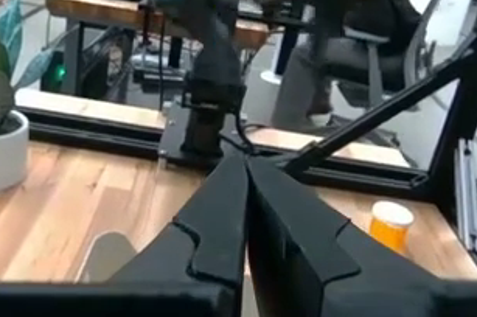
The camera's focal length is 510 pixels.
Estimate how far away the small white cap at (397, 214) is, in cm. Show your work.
Actual span ≈ 4.4 cm
Opposite edges: (374, 206), (411, 220)
Span in pixels = √((411 − 374)² + (220 − 206)²) = 40 px
Depth = focal length × actual span / span in pixels = 510 × 4.4 / 40 = 56.1 cm
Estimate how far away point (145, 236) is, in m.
0.581
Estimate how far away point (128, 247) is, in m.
0.456
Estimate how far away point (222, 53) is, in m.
0.696
